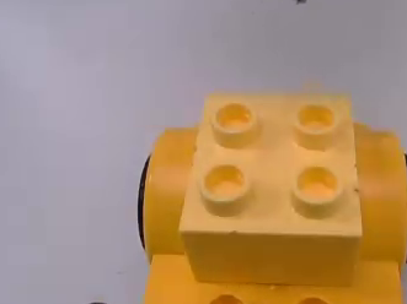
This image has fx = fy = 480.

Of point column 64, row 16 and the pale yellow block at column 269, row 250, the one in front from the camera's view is the pale yellow block at column 269, row 250.
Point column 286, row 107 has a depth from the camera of 10.0 centimetres.
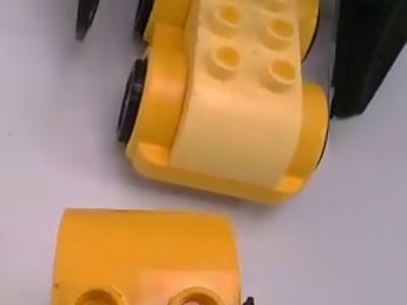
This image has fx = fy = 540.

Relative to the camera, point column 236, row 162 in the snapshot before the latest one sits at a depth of 9.2 centimetres.
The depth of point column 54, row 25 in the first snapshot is 21.6 centimetres.
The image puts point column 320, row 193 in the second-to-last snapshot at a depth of 8.6 centimetres.
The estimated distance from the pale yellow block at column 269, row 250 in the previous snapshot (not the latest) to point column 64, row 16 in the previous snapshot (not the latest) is 17.0 centimetres.
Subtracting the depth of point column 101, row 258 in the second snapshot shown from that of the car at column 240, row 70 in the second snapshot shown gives 6.2 centimetres.
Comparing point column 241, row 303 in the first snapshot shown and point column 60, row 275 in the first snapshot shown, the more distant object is point column 60, row 275 in the first snapshot shown.
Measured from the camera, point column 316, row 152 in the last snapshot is 16.4 centimetres away.
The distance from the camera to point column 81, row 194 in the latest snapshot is 16.3 centimetres.
